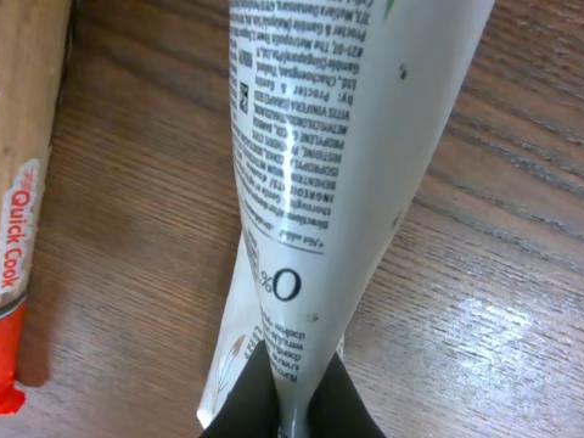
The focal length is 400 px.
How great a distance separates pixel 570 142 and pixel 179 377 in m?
0.155

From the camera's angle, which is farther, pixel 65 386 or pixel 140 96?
pixel 65 386

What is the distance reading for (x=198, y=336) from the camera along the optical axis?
0.485 feet

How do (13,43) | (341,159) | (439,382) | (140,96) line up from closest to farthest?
(341,159)
(13,43)
(140,96)
(439,382)

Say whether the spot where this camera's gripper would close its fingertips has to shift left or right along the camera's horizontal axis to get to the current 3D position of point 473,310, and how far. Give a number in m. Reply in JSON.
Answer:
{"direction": "right", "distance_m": 0.057}

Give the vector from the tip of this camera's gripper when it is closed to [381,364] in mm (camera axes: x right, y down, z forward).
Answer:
(31, 16, 43)

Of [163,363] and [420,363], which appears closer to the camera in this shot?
[420,363]

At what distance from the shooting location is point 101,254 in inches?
5.55

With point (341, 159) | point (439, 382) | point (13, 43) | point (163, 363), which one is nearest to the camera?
point (341, 159)

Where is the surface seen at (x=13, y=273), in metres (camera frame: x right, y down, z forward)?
(-0.094, 0.018, 0.133)

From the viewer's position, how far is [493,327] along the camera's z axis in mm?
124

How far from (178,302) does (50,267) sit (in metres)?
0.051

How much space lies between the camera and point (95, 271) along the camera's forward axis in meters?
0.145

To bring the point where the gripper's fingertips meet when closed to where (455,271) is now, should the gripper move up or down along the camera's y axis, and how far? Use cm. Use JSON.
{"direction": "up", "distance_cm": 1.9}

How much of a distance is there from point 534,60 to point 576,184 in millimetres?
35

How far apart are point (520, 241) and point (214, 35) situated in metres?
0.102

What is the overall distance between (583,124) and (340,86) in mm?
80

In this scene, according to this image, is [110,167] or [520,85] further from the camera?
[110,167]

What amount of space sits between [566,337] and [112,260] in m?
0.152

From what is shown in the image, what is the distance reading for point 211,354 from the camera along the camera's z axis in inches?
5.93

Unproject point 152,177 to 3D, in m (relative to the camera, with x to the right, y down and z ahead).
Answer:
(-0.044, -0.013, 0.125)

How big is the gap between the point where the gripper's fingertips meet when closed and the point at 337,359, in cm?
1.7

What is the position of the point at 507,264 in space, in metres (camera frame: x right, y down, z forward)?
(0.063, 0.013, 0.115)

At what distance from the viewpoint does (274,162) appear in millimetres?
60

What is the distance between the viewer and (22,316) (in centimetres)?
15.4

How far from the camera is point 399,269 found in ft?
0.399

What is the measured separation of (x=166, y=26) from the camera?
0.106 m
